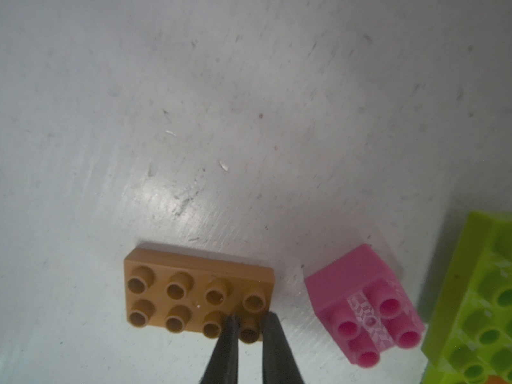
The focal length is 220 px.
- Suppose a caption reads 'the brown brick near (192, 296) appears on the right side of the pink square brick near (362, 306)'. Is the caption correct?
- No
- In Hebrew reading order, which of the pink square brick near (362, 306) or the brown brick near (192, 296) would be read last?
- The brown brick
